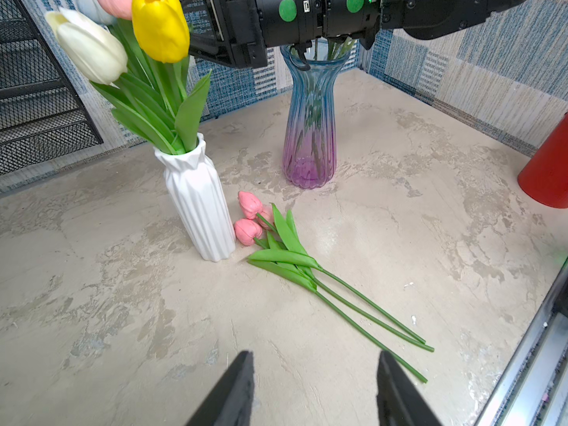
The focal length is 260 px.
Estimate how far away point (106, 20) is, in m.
0.184
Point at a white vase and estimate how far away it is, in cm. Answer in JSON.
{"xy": [190, 175], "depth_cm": 28.6}
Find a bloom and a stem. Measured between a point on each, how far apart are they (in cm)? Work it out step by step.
Bloom: pixel (91, 46), depth ≈ 16.8 cm
Stem: pixel (323, 270), depth ≈ 38.1 cm
Difference in the image plane ≈ 23.4 cm
Depth difference = 38.1 − 16.8 = 21.3 cm
Straight-line distance = √(difference in the image plane² + depth difference²) = √(23.4² + 21.3²) = 31.6 cm
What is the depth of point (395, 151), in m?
0.605
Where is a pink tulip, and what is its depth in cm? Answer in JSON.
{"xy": [247, 230], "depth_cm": 40.3}
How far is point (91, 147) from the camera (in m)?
0.524
